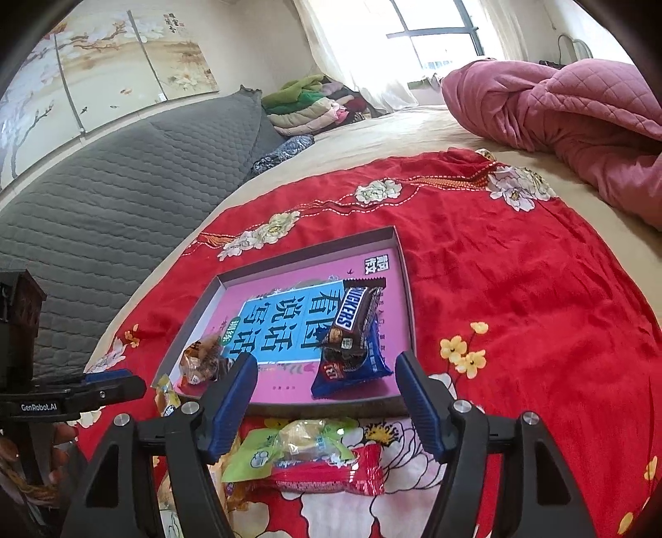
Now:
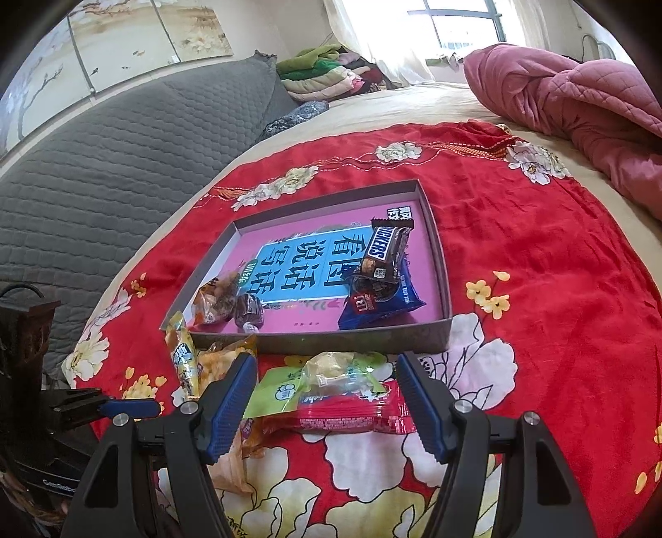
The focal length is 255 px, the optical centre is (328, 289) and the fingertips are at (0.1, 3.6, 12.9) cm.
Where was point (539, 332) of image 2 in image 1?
[515, 392]
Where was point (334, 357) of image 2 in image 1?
[304, 427]
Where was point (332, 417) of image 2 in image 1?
[304, 480]
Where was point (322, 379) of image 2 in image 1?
[293, 447]
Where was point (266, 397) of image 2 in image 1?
[243, 463]
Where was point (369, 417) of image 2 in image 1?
[338, 481]
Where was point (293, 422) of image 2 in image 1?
[271, 483]
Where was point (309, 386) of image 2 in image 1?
[282, 453]
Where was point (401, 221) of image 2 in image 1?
[374, 280]
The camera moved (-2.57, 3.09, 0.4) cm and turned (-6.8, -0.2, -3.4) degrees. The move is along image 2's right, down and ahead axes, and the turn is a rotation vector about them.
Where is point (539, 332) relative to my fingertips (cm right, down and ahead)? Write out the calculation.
Same point in image 1: (515, 392)
Lens distortion: too large to triangulate
Estimated depth ≈ 13.4 cm
Right of the camera ≈ 15.2 cm
Down from the camera ≈ 3.1 cm
From the fingertips = (right, down, depth) - fingertips = (15.2, 3.1, 13.4) - (0.1, 3.6, 12.9) = (15.1, -0.5, 0.5) cm
Would the fingertips close on that exact spot? no
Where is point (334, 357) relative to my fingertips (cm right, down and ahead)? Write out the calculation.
Same point in image 1: (304, 427)
Lens distortion: too large to triangulate
Estimated depth ≈ 16.7 cm
Right of the camera = (x - centre x) * depth / focal length = (334 - 328) * 16.7 / 255 = 0.4 cm
Down from the camera = (y - centre y) * depth / focal length = (357 - 289) * 16.7 / 255 = 4.5 cm
From the fingertips = (right, down, depth) - fingertips = (0.4, 4.5, 16.7) - (0.1, 3.6, 12.9) = (0.3, 0.9, 3.8) cm
Would the fingertips close on that exact spot? no
